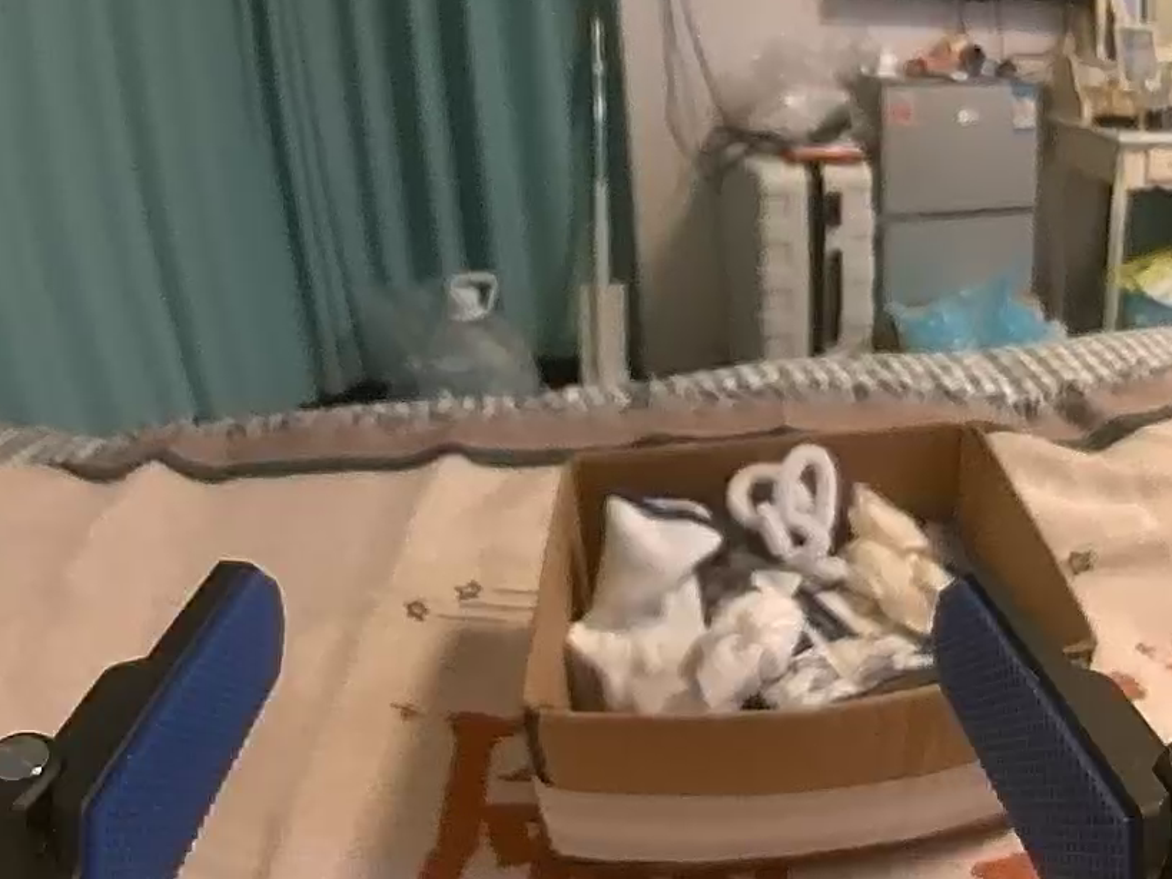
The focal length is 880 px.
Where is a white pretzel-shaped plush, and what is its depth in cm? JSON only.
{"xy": [787, 507], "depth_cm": 40.5}
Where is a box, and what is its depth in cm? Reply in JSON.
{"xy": [875, 772], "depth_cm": 28.3}
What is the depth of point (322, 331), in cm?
228.7
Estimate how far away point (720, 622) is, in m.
0.367
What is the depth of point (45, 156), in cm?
114.6
